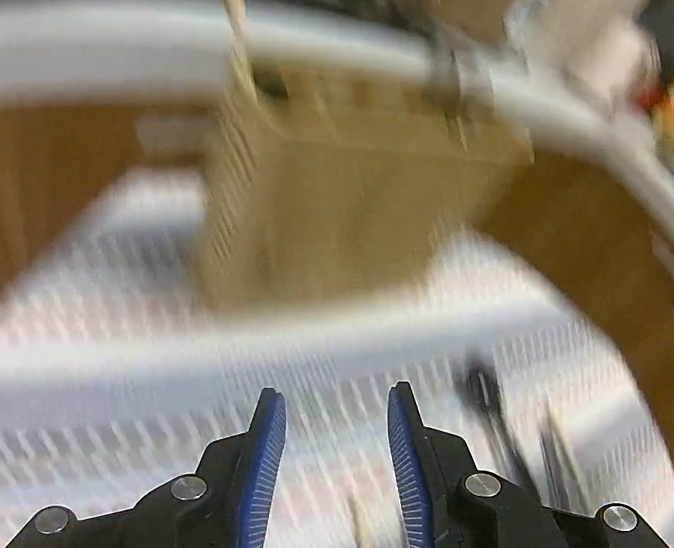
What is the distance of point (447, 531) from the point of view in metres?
0.070

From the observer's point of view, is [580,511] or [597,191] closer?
[580,511]

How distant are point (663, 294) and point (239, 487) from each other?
3.002 feet

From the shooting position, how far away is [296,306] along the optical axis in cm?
31.0

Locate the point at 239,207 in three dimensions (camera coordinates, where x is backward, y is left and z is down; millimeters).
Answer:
(-222, 48, -33)

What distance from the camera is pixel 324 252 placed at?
27.8 centimetres

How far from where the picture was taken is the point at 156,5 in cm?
30.9

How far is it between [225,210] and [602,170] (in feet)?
2.759

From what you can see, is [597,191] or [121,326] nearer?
[121,326]

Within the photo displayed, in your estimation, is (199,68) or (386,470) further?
(199,68)

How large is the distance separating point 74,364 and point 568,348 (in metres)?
0.410

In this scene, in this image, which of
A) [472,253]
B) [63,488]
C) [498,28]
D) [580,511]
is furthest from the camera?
[498,28]

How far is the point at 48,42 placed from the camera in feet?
0.787

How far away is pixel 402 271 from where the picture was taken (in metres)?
0.346

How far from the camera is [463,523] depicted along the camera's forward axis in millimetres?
72

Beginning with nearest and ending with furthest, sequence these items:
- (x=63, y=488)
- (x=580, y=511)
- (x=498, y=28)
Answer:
(x=63, y=488), (x=580, y=511), (x=498, y=28)

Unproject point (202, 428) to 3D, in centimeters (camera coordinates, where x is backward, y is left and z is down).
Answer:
(-23.2, 7.3, 8.3)

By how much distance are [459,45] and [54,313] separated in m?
0.689

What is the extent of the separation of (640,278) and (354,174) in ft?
2.615

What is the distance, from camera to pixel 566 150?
74.8cm

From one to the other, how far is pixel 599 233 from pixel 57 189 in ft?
3.022

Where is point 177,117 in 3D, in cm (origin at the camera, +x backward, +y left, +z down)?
(-35.2, 13.3, -13.1)

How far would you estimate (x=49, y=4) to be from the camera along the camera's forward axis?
0.846 ft
